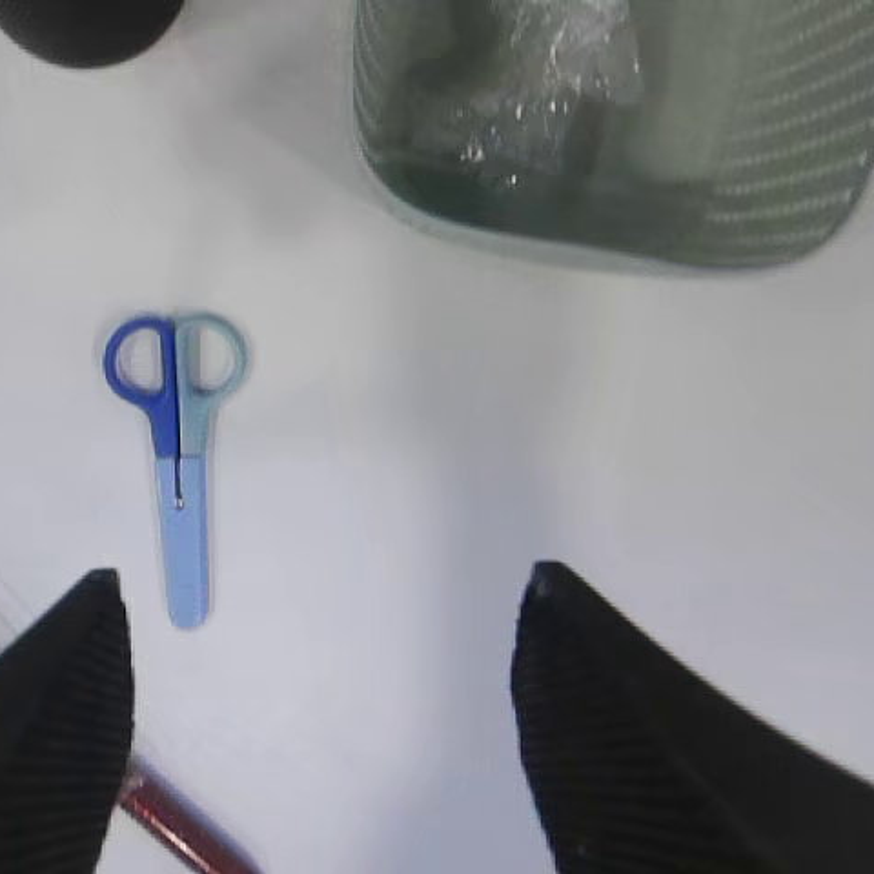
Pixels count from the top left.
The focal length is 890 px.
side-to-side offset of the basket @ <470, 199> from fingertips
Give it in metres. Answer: right 0.062 metres
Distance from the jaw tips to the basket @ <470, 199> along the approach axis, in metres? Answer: 0.238 metres
